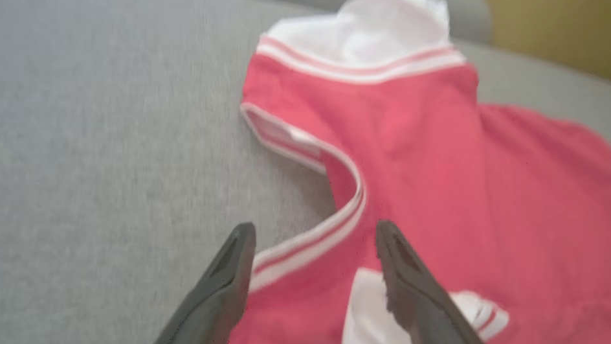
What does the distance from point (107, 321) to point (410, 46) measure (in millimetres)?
255

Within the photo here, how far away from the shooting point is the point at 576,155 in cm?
24.6

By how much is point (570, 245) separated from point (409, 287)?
0.705 feet

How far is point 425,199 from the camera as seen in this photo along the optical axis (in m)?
0.19

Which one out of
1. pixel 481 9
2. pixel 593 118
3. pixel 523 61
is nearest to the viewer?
pixel 593 118

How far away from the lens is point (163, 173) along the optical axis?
168 mm

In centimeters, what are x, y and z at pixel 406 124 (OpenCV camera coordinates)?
(6.9, -3.2, 21.7)

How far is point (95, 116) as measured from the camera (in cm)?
17.9

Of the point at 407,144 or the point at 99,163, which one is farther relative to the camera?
the point at 407,144

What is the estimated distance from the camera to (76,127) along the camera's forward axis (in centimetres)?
17.3

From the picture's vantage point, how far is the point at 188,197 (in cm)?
16.3

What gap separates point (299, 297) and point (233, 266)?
0.211 feet

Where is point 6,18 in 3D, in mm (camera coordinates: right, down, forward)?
(-198, -102, 213)

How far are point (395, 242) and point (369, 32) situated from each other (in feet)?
0.68

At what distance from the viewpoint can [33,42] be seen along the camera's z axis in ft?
0.67

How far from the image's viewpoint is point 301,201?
17.8cm

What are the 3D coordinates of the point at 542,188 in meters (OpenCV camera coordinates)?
(0.183, 0.013, 0.236)

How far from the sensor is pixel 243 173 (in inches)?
7.08

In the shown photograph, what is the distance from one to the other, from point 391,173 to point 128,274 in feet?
0.46

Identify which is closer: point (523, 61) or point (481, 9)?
point (523, 61)

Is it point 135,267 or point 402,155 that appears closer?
point 135,267

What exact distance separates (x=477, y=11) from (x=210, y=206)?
24.50 inches

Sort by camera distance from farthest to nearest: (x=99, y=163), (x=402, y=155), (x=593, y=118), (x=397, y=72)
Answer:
1. (x=593, y=118)
2. (x=397, y=72)
3. (x=402, y=155)
4. (x=99, y=163)
